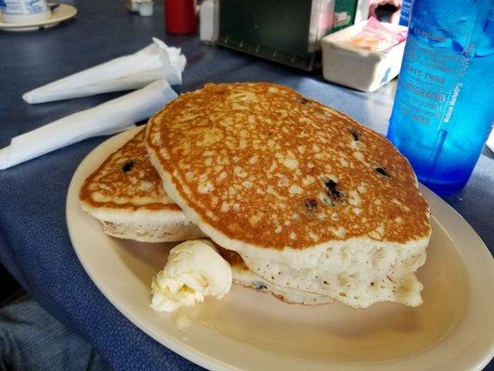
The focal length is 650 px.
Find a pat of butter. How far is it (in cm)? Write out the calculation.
Location: (190, 276)
Edges: (150, 305), (222, 258)
Apparent size = √((222 - 150)² + (305 - 258)²) = 86 px
Real size ≈ 4.8 cm
Depth = focal length × real size / apparent size = 650 × 4.8 / 86 = 36.3 cm
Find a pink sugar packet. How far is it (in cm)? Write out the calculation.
Location: (377, 36)
Edges: (348, 41), (406, 35)
Apparent size = √((406 - 348)² + (41 - 35)²) = 58 px
Real size ≈ 5.7 cm
Depth = focal length × real size / apparent size = 650 × 5.7 / 58 = 63.9 cm
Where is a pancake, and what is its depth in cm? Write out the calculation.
Location: (294, 191)
Edges: (158, 113), (422, 263)
Apparent size = √((422 - 158)² + (263 - 113)²) = 304 px
Real size ≈ 18.3 cm
Depth = focal length × real size / apparent size = 650 × 18.3 / 304 = 39.1 cm
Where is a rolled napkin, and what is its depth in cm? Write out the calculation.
Location: (117, 75)
Edges: (22, 97), (183, 57)
Apparent size = √((183 - 22)² + (97 - 57)²) = 166 px
Real size ≈ 15.5 cm
Depth = focal length × real size / apparent size = 650 × 15.5 / 166 = 60.7 cm
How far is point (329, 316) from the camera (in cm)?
38.2
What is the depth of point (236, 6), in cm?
70.6
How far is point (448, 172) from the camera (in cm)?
47.9
